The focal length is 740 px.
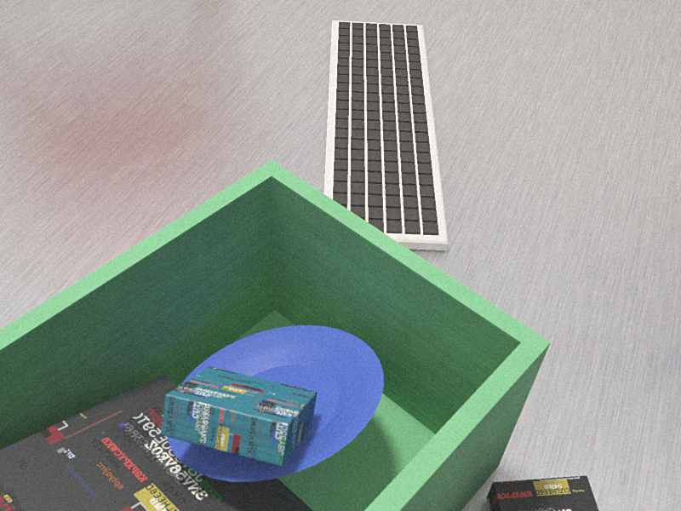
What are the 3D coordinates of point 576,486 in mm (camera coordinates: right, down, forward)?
(181, 177, 570)

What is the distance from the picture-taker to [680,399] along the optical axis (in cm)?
66.3

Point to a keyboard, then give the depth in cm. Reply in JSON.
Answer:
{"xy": [384, 133], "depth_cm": 87.9}

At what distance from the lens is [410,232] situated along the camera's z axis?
768 millimetres

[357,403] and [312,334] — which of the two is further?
[312,334]

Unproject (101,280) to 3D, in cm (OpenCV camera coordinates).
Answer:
(-16.2, 1.7, 50.3)

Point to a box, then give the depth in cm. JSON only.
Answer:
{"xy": [239, 415], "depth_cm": 46.2}

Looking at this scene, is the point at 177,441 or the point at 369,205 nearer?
the point at 177,441

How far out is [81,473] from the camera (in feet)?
1.59

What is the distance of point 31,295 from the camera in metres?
0.71

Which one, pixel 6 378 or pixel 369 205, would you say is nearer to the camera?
pixel 6 378

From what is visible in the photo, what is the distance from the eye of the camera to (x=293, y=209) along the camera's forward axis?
58.9 centimetres

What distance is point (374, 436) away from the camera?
61.9cm

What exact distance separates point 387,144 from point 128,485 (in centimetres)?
50.7

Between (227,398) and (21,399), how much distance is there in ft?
0.47

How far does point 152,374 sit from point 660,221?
56.5cm

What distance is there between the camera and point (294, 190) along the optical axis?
1.885 feet

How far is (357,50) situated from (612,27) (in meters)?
0.40

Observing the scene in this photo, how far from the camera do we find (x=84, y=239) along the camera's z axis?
2.498 feet
